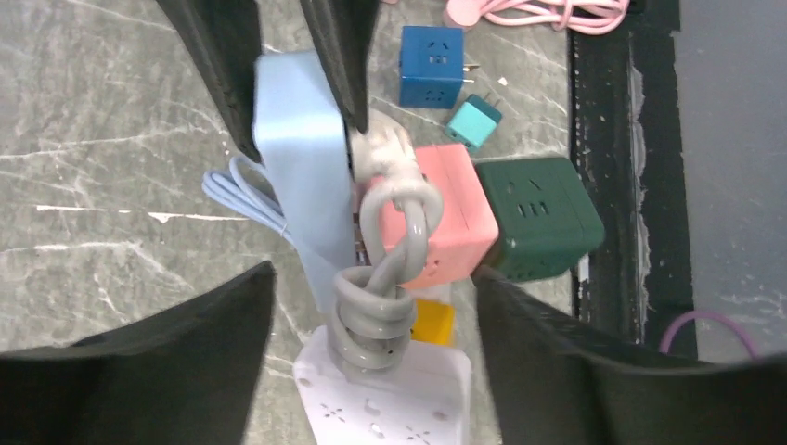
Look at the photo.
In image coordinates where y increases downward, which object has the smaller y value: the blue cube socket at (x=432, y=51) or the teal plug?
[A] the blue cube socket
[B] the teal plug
A
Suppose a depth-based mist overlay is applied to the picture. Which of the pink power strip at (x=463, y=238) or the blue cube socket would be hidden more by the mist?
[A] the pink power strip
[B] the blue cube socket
B
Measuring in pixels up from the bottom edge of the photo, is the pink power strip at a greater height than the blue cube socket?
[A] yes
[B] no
B
